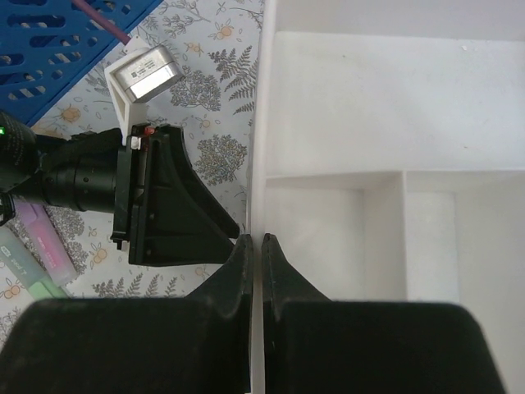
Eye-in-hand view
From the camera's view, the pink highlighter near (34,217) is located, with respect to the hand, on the left.
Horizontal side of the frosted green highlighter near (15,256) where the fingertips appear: right
